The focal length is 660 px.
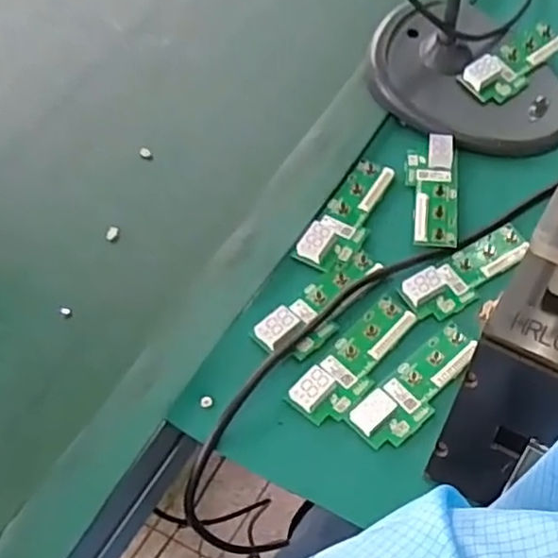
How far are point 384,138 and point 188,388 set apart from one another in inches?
9.52

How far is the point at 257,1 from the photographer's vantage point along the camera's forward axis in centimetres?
64.4

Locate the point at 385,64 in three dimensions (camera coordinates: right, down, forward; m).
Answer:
(0.086, -0.158, 0.541)

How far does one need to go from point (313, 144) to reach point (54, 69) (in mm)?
229

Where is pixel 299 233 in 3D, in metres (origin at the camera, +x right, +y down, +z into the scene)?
(0.017, -0.029, 0.483)

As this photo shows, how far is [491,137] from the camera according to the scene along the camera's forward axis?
51.3 centimetres

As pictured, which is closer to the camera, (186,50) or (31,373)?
(31,373)

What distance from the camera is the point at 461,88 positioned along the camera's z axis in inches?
20.92

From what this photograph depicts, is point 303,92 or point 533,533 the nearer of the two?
point 533,533

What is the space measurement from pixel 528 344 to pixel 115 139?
36.5 cm

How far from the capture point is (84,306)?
1.596 feet

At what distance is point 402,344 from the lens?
1.413 feet

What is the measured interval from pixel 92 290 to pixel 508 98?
33.6 centimetres

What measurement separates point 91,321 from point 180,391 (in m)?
0.086

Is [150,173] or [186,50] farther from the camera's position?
[186,50]

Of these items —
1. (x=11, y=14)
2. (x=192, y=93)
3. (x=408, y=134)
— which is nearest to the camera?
(x=408, y=134)

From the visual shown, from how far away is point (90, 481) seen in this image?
0.406 metres

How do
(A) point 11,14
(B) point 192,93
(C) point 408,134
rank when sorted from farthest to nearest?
1. (A) point 11,14
2. (B) point 192,93
3. (C) point 408,134

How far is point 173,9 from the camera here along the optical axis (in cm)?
64.6

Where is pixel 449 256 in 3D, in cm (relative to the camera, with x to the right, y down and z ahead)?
(12.0, -1.6, 46.3)

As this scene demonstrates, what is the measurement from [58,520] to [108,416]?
67 millimetres

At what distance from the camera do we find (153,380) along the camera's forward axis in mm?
440

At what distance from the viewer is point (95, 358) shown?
464 mm
